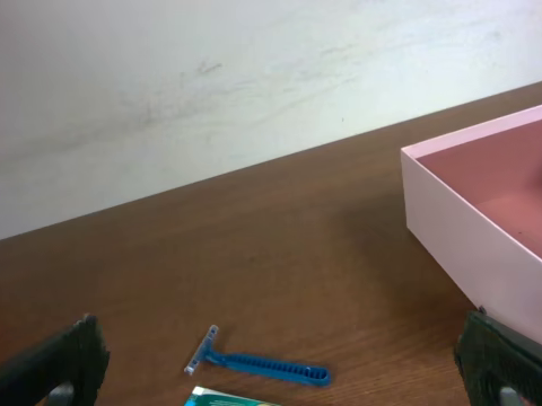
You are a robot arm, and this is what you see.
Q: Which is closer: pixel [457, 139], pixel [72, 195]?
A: pixel [457, 139]
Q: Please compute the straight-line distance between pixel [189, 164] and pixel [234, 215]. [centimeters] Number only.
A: 17.3
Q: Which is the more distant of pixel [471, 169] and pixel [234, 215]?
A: pixel [234, 215]
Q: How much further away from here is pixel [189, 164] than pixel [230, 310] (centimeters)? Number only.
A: 27.6
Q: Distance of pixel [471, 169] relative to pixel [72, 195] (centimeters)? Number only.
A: 61.3
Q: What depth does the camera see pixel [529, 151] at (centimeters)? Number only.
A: 35.3
